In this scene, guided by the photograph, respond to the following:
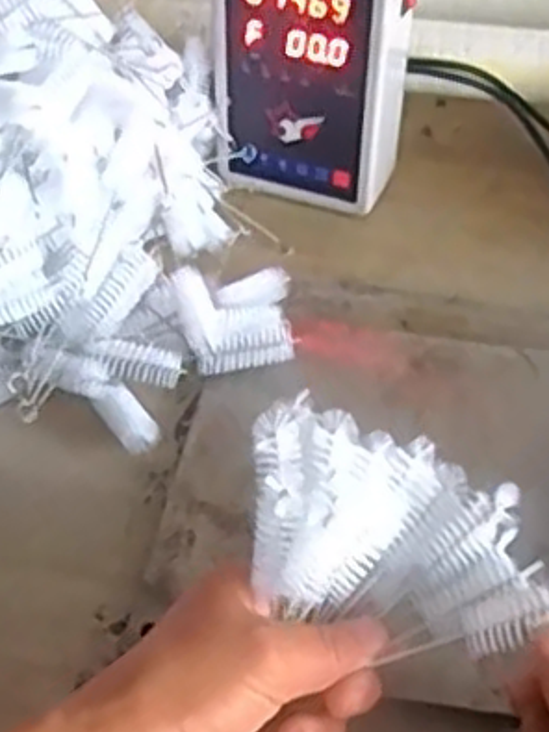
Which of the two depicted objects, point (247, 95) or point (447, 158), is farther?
point (447, 158)

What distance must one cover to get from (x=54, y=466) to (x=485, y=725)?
0.821 ft

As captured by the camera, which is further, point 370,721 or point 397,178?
point 397,178

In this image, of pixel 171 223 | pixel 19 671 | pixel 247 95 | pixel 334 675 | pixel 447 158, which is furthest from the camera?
pixel 447 158

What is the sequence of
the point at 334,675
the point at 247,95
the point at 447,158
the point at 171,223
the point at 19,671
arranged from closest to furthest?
the point at 334,675, the point at 19,671, the point at 171,223, the point at 247,95, the point at 447,158

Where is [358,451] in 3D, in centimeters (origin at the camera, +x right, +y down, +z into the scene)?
(3.6, 3.6, 46.4)

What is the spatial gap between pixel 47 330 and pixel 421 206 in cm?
28.6

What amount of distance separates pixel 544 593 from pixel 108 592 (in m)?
0.208

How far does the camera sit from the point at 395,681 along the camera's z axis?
0.462m

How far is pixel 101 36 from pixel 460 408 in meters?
0.284

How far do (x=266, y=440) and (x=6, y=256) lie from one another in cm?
19.3

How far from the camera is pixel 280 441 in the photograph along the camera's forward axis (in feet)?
1.483

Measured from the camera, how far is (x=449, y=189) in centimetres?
75.2

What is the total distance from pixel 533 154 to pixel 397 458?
39.0cm

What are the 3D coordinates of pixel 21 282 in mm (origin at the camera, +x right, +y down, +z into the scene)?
(-131, -43, 567)

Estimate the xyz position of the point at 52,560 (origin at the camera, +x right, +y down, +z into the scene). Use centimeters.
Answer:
(-10.7, 9.4, 52.9)

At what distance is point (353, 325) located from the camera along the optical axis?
63.9 cm

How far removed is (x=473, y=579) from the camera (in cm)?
45.0

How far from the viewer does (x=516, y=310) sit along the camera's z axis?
667mm

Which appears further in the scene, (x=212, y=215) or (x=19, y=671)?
(x=212, y=215)

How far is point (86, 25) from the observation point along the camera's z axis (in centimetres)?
59.7

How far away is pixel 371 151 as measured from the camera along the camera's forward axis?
0.693 m

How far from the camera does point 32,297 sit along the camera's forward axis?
0.575 metres
